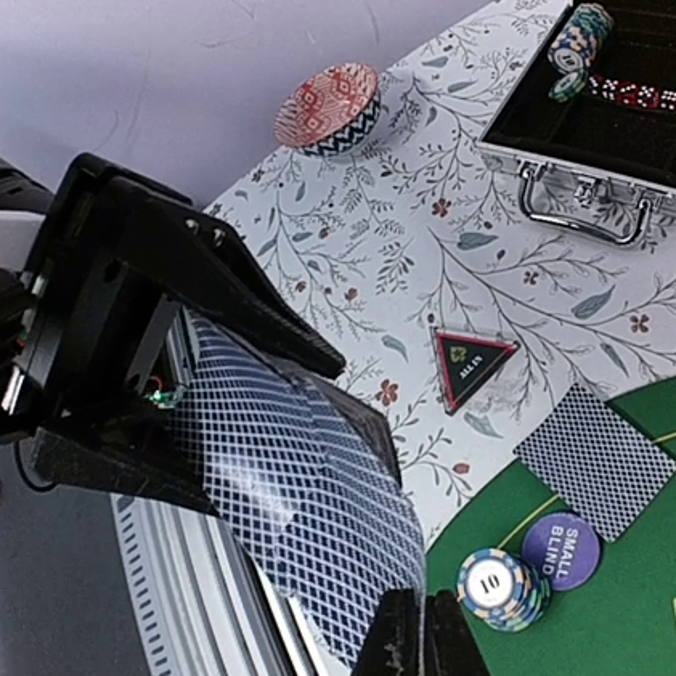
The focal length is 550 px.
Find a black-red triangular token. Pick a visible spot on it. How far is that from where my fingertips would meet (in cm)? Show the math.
Where the fingertips would meet: at (419, 610), depth ≈ 9.3 cm
Black-red triangular token: at (468, 358), depth ≈ 38.0 cm
Ahead = object depth - fingertip depth = 38.0 - 9.3 = 28.7 cm
Right of the fingertips ≈ 3.7 cm
Down from the fingertips ≈ -3.3 cm
Straight-line distance = √(ahead² + right² + down²) = √(28.7² + 3.7² + (-3.3)²) = 29.1 cm
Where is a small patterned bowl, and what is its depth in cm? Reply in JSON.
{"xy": [333, 105], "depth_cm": 54.4}
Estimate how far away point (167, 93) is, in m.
0.547
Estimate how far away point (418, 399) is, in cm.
38.4
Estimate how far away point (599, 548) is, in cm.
28.6
